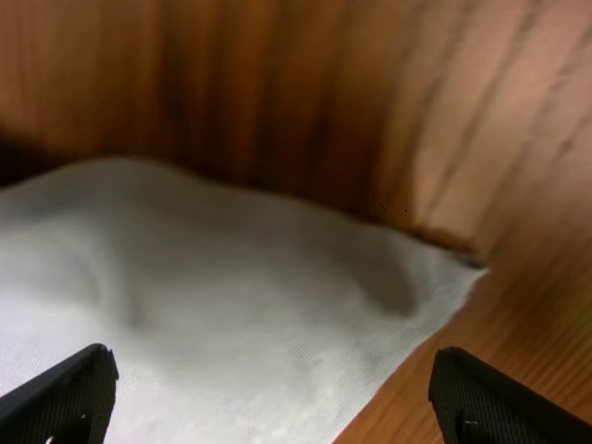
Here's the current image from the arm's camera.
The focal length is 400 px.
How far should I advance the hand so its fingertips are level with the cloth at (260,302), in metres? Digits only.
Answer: 0.019
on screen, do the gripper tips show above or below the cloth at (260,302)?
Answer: below
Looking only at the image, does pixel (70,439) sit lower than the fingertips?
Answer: yes
